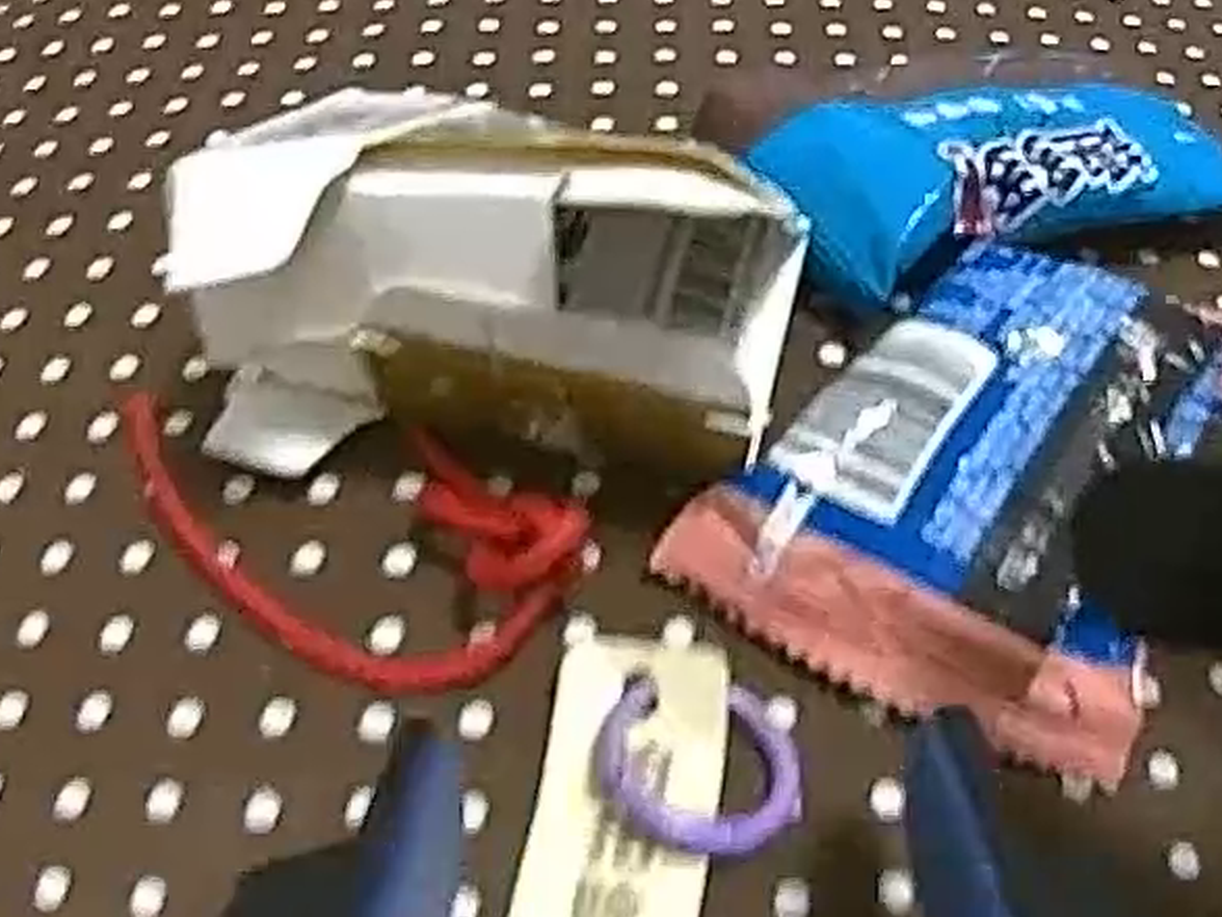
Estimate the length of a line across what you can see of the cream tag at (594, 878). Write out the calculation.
Actual size ≈ 2.0 cm
Edge pixels: (520, 861), (702, 903)
Size in the image = sqrt((702 - 520)^2 + (903 - 861)^2) = 187 px
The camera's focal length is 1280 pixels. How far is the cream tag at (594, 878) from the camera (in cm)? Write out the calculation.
Distance = focal length * actual size / size in the image = 1280 * 2.0 / 187 = 13.7 cm
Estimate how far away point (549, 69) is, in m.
0.239
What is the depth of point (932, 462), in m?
0.153
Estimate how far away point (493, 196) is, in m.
0.136
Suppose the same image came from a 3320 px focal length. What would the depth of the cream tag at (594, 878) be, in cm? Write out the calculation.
Distance = focal length * actual size / size in the image = 3320 * 2.0 / 187 = 35.5 cm
